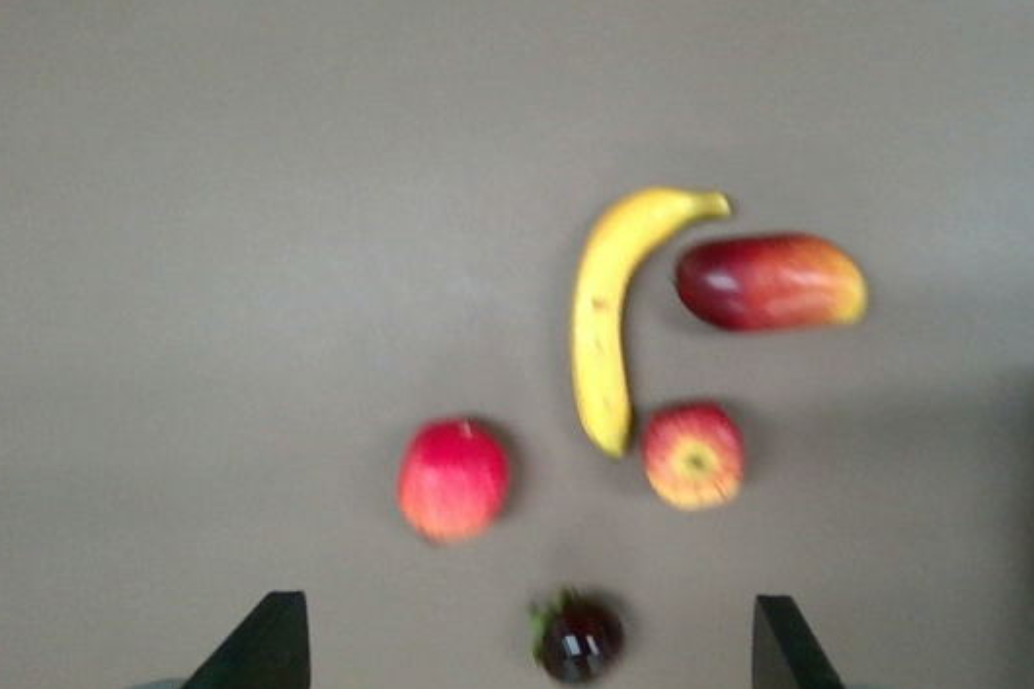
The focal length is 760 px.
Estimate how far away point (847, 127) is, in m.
0.513
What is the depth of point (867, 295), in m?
0.521
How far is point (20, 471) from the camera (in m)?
0.590
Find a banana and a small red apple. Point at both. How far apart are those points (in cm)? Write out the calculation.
Banana: pixel (646, 217), depth ~ 50.3 cm
Small red apple: pixel (457, 467), depth ~ 49.4 cm
Difference in the image plane ~ 20.6 cm
Depth difference = 50.3 - 49.4 = 0.9 cm
Distance = sqrt(difference in the image plane**2 + depth difference**2) = sqrt(20.6**2 + 0.9**2) = 20.6 cm
